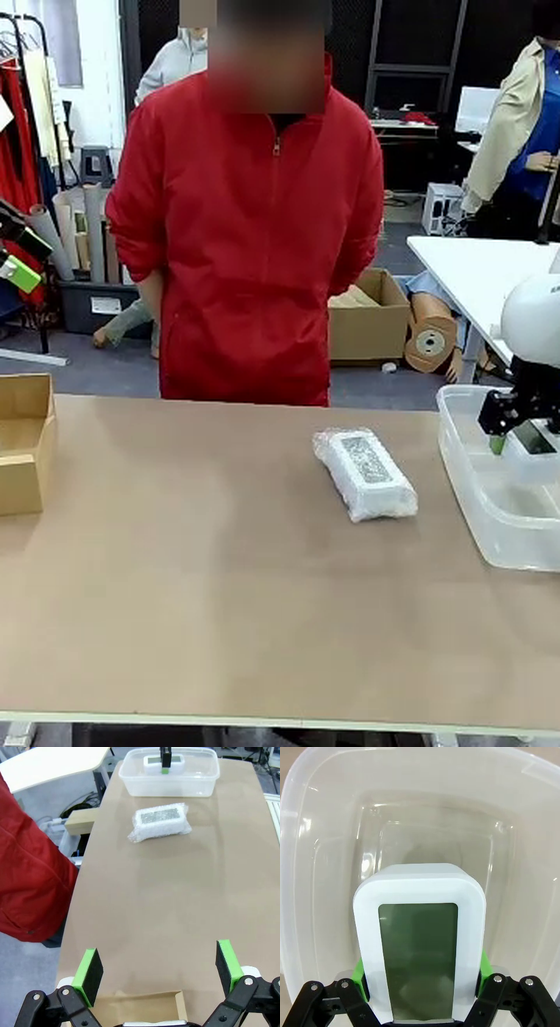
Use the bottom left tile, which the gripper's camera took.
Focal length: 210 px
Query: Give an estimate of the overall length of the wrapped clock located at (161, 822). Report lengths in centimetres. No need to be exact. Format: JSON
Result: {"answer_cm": 15}
